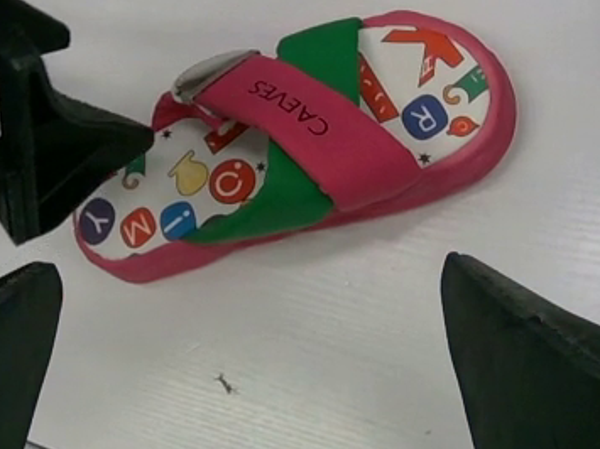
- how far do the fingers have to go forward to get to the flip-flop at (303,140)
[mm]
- 131 millimeters more.
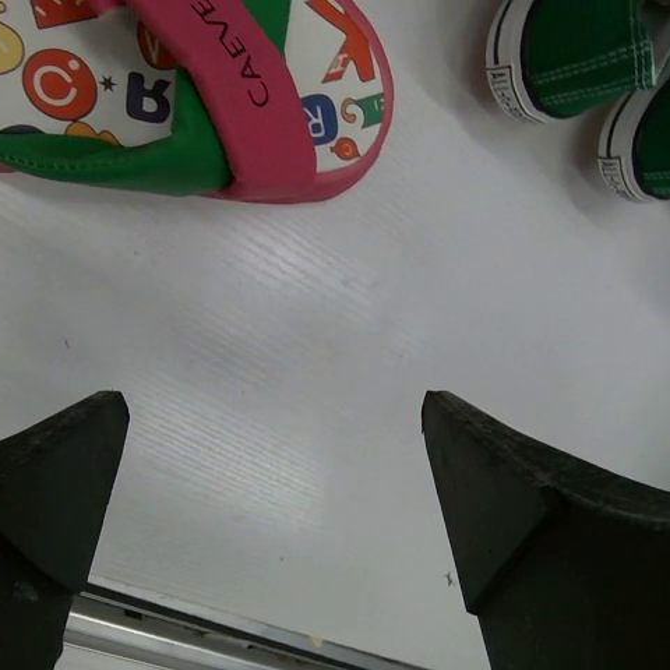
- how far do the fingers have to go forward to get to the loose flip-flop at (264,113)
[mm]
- 103 millimeters more.
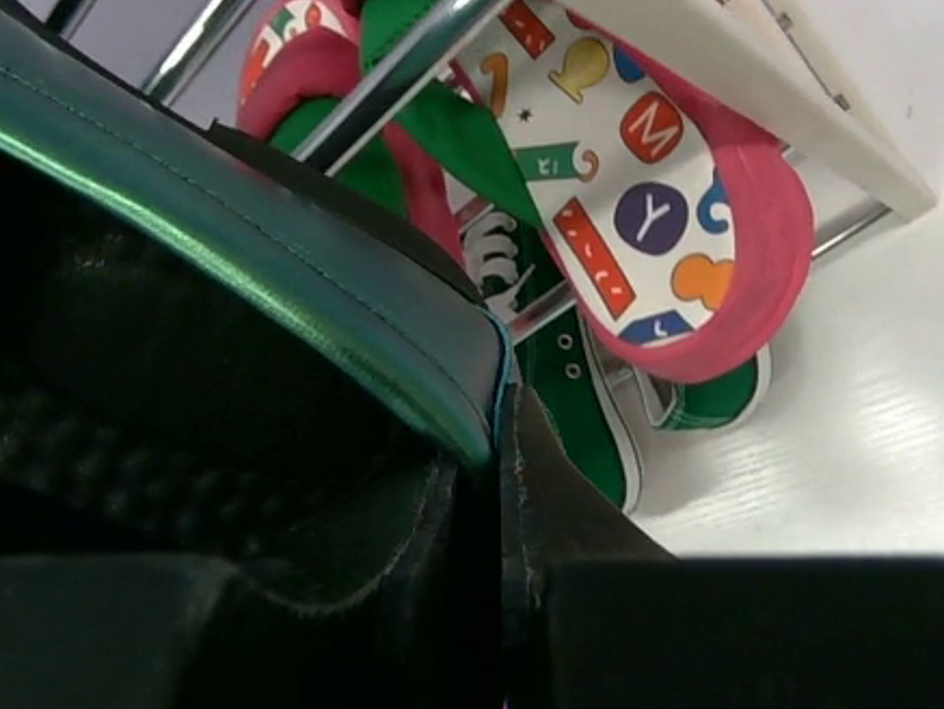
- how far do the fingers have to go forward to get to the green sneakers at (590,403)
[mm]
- 183 millimeters more.
